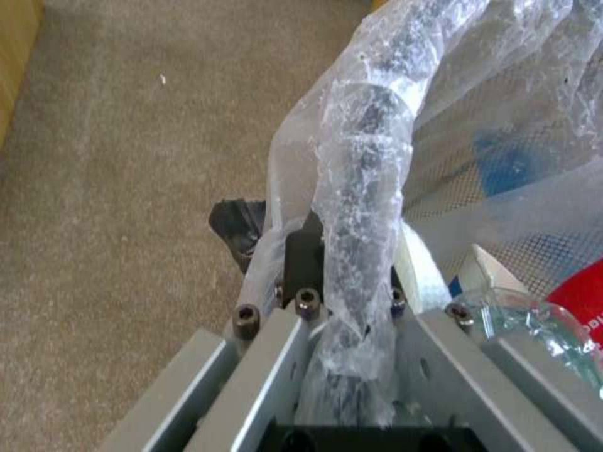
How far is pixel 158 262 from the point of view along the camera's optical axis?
397 mm

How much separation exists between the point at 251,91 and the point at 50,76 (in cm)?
31.8

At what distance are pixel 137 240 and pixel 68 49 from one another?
0.310 m

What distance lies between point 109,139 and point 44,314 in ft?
0.688

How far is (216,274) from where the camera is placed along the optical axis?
16.31 inches

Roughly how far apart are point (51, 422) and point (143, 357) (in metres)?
0.088

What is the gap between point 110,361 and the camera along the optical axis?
0.333 meters

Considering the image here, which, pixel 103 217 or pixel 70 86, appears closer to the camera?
pixel 103 217

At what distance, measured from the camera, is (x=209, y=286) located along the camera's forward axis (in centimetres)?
40.3

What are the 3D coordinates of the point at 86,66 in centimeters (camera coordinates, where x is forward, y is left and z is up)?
(50.0, 35.3, 19.9)

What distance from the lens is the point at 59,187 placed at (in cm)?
39.9

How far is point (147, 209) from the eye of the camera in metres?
0.424

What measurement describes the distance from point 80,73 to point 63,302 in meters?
0.302

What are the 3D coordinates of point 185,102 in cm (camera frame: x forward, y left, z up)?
(53.5, 20.1, 16.5)

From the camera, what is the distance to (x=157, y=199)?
0.436 metres

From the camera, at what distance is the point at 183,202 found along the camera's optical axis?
1.466ft

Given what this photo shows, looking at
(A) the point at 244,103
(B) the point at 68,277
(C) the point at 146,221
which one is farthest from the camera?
(A) the point at 244,103

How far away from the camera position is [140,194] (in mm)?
430

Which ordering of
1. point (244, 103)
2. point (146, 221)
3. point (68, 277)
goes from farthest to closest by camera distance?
point (244, 103)
point (146, 221)
point (68, 277)

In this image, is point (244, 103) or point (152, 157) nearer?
point (152, 157)

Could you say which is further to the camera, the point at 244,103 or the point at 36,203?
the point at 244,103

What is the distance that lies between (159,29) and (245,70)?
175 millimetres

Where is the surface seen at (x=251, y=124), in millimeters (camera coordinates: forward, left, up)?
(556, 89, 141)
